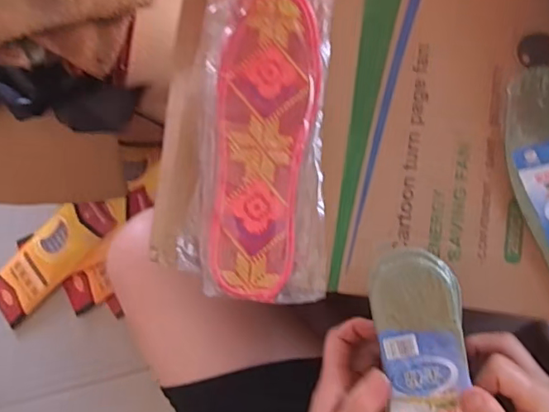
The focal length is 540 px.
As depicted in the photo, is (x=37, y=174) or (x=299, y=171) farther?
(x=37, y=174)

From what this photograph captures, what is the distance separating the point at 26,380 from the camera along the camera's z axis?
108.1 cm

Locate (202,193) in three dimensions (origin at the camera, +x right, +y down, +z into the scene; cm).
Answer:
(-5.9, -1.1, 45.6)

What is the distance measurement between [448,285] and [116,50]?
51.1 cm

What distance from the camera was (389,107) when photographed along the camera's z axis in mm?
457

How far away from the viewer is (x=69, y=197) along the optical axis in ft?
3.026

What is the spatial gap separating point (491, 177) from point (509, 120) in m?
0.049

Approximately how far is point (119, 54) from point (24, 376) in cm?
70.3

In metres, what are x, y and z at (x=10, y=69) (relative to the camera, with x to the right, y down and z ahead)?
(-0.322, -0.168, 0.689)

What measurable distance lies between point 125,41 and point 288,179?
1.191 ft

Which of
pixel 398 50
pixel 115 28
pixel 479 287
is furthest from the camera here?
pixel 115 28

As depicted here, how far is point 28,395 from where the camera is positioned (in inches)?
42.44

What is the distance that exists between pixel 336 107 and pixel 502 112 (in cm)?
13.9

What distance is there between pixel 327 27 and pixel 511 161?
0.620 ft

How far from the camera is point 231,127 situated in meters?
0.450

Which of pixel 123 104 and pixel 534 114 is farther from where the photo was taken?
pixel 123 104

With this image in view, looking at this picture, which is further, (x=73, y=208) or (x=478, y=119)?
(x=73, y=208)

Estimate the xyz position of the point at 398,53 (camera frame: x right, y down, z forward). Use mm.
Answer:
(108, -133, 459)

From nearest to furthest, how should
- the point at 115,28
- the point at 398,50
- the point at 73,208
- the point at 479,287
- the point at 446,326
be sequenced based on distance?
the point at 446,326 < the point at 479,287 < the point at 398,50 < the point at 115,28 < the point at 73,208

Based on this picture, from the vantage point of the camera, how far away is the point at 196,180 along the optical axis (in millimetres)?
460

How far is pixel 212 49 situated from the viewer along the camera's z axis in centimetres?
47.2

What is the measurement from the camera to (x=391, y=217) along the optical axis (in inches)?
17.43

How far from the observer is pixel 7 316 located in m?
1.071
